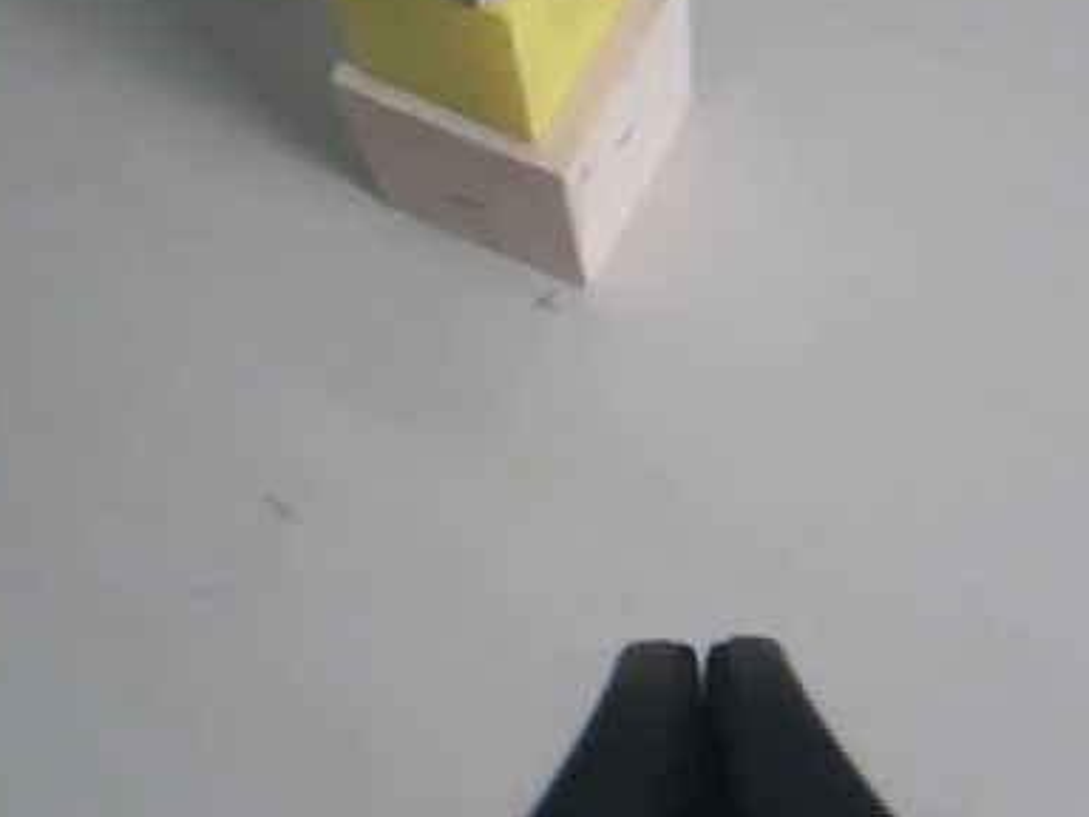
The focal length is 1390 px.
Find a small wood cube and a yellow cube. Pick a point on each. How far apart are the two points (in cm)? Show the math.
Small wood cube: at (548, 199), depth ≈ 41.9 cm
Yellow cube: at (503, 63), depth ≈ 36.8 cm
Difference in the image plane ≈ 3.1 cm
Depth difference = 41.9 - 36.8 = 5.1 cm
Total distance = sqrt(difference in the image plane^2 + depth difference^2) = sqrt(3.1^2 + 5.1^2) = 6.0 cm
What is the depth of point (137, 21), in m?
0.52
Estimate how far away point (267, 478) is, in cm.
45.4
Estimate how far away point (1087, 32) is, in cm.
50.0
